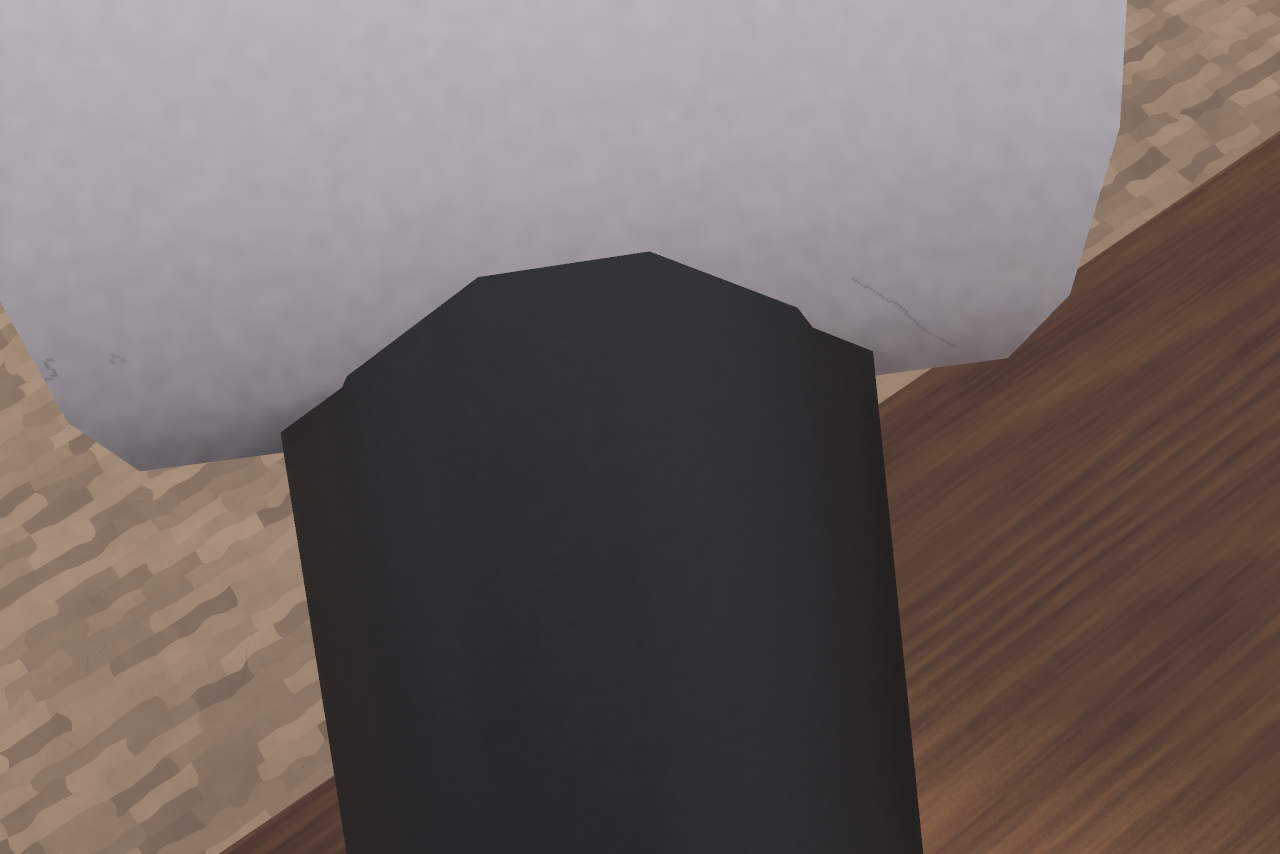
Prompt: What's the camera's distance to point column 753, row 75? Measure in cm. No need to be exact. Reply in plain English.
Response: The z-distance from the camera to point column 753, row 75 is 10 centimeters.

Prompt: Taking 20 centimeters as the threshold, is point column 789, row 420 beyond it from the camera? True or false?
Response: false

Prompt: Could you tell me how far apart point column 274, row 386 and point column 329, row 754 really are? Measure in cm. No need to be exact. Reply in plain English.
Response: The distance separating point column 274, row 386 and point column 329, row 754 is roughly 107 centimeters.

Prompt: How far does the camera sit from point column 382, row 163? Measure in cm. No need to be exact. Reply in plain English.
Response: The depth of point column 382, row 163 is 10 centimeters.

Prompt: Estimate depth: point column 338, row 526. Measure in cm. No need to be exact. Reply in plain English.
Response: Measured from the camera, point column 338, row 526 is 12 centimeters away.

